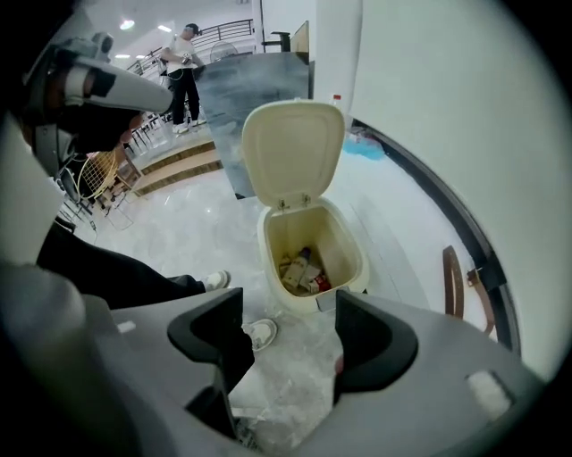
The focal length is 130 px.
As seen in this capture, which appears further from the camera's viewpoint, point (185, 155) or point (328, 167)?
point (185, 155)

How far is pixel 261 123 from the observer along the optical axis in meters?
0.179

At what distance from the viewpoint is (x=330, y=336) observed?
0.470 metres

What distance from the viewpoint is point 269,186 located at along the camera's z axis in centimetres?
29.2

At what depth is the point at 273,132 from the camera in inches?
7.79

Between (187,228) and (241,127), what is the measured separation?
0.746m

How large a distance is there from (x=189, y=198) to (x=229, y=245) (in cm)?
65.0

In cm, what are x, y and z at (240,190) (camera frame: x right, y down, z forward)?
(-31.9, -23.6, 87.9)

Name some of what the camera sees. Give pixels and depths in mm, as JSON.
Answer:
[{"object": "bin", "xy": [356, 259], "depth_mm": 278}, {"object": "lid", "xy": [295, 150], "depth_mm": 237}]

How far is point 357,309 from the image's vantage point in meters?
0.062

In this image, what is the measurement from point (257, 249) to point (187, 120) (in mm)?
2122

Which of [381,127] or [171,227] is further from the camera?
[171,227]

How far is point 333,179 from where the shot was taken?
1.919 ft

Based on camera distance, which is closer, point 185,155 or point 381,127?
point 381,127

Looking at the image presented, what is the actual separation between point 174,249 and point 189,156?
3.772 ft

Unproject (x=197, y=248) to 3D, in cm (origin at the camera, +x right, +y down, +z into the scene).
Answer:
(-55.6, 14.5, 73.4)

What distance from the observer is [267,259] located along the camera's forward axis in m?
0.273

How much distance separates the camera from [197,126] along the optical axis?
1478 millimetres
